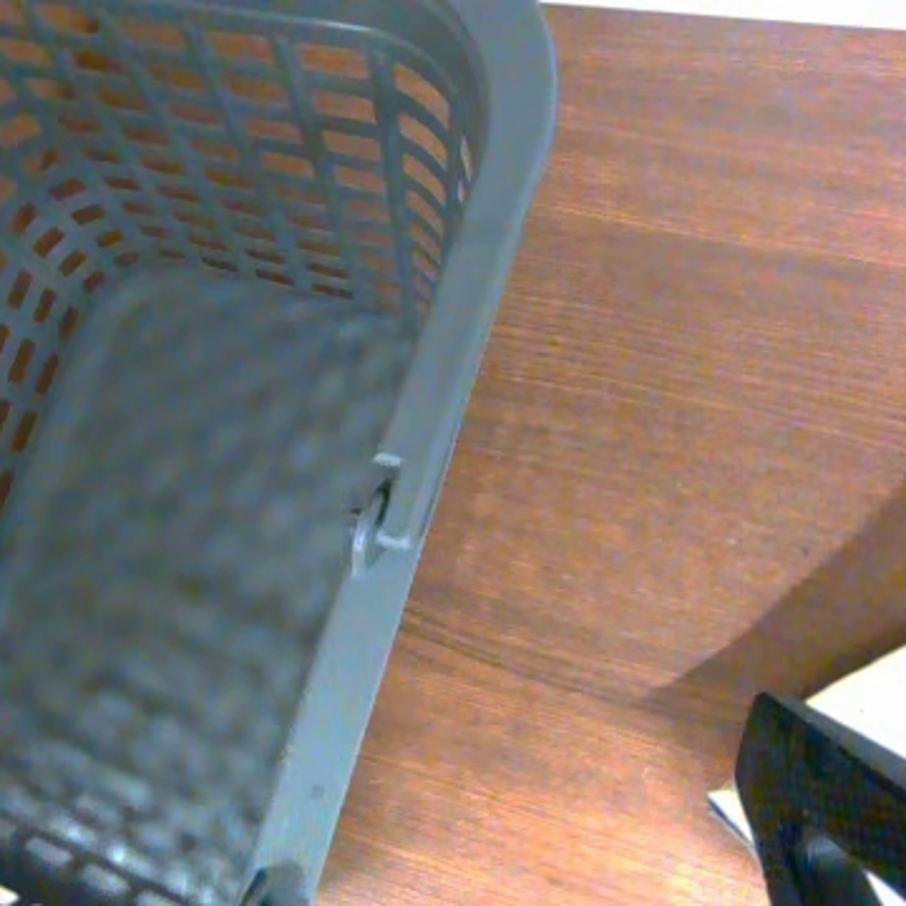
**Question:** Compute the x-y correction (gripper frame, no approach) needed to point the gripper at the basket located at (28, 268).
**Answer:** left by 17.3 cm / down by 3.4 cm

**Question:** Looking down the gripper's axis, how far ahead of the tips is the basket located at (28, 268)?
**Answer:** 38.2 cm

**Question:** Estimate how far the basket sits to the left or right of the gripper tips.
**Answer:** left by 17.3 cm

